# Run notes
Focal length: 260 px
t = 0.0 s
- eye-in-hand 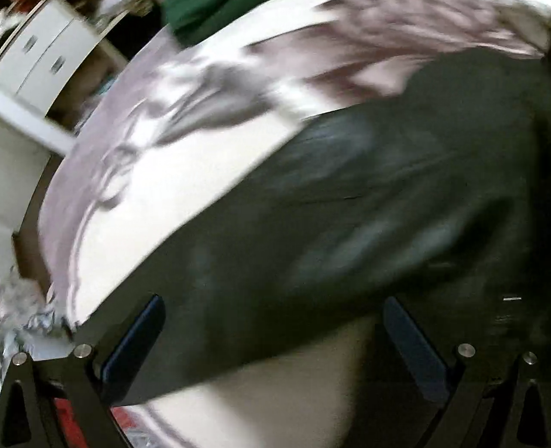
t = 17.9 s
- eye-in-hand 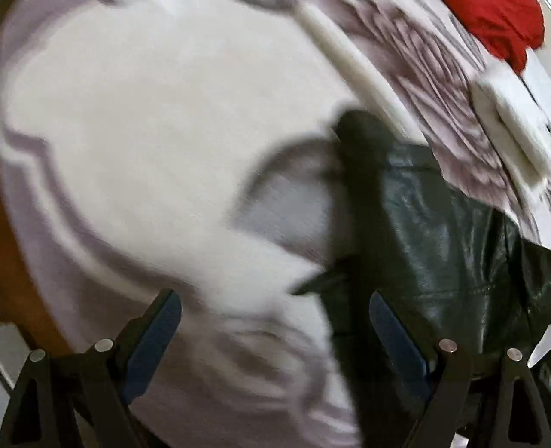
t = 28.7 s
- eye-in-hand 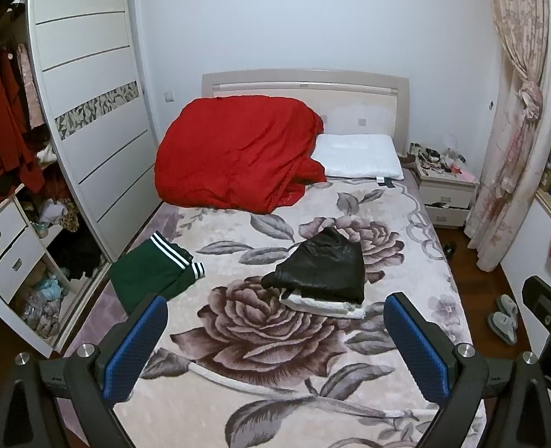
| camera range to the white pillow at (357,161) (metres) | 1.801 |
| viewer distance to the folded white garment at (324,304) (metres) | 0.972 |
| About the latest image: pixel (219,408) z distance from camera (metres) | 0.707 |
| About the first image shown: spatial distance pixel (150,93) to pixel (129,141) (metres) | 0.100 |
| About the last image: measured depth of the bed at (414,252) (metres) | 1.252 |
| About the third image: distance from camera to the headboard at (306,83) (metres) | 1.842 |
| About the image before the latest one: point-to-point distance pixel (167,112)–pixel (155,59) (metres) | 0.068 |
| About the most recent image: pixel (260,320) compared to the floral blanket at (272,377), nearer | floral blanket at (272,377) |
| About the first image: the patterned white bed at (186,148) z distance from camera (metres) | 0.278 |
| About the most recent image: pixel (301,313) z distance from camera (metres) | 1.014 |
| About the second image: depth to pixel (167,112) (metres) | 0.192 |
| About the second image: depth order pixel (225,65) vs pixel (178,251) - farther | pixel (225,65) |
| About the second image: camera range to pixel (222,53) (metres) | 0.210 |
